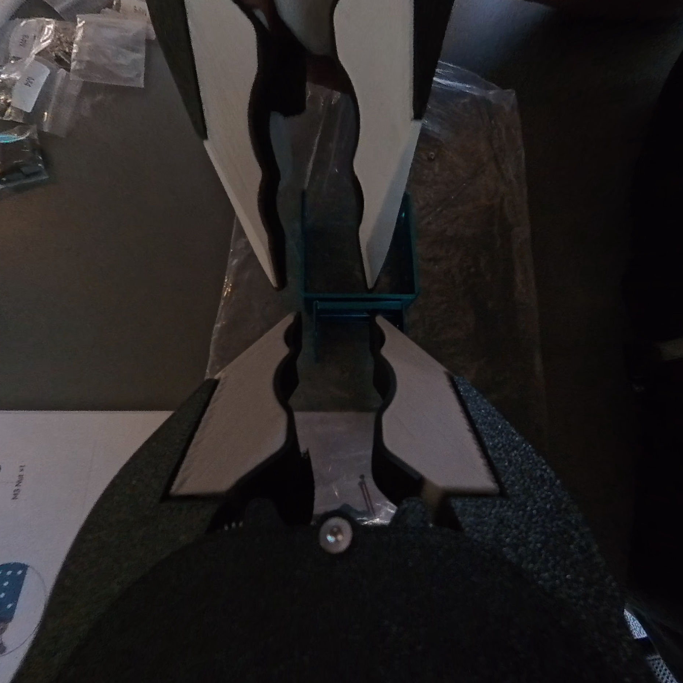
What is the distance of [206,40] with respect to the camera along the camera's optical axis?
10.0 cm

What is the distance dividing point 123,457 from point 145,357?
0.048m

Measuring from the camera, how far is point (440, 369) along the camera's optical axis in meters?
0.097

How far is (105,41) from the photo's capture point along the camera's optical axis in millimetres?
191

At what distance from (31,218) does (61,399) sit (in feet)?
0.345

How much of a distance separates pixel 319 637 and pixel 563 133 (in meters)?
0.289

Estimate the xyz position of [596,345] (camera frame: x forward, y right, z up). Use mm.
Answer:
(166, 143, -3)

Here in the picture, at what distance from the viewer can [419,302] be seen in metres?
0.166

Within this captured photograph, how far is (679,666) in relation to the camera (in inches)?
5.55

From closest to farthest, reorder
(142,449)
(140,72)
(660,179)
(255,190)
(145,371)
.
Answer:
1. (142,449)
2. (255,190)
3. (145,371)
4. (660,179)
5. (140,72)

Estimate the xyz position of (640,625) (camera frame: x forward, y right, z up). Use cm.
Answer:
(14.5, 14.8, -14.1)

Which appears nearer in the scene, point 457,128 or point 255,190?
point 255,190

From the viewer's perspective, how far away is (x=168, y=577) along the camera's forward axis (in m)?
0.046

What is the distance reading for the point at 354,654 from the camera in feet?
0.127

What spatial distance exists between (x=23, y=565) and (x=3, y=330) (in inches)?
4.32

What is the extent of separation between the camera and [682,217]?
0.497 ft

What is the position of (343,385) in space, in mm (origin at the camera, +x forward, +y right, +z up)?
(152, 1, -23)

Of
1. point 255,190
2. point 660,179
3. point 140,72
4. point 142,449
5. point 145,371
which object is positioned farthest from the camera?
point 140,72

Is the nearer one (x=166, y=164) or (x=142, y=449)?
(x=142, y=449)

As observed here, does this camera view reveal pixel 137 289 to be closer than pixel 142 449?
No

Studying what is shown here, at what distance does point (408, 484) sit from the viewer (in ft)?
0.226

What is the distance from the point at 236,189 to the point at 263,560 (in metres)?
0.126

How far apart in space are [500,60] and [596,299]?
7.38 inches
